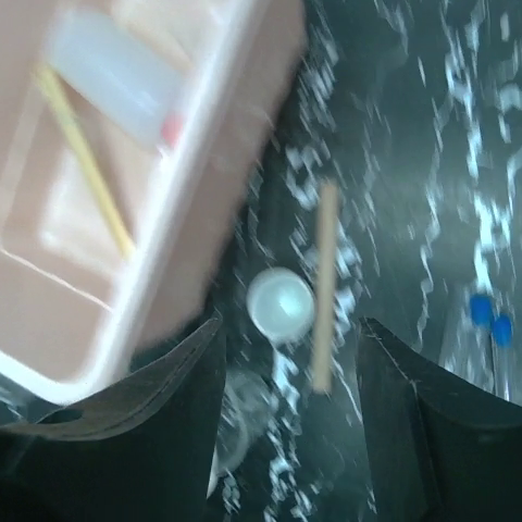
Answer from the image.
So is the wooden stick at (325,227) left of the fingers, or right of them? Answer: right
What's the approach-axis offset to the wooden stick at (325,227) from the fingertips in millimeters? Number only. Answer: 152
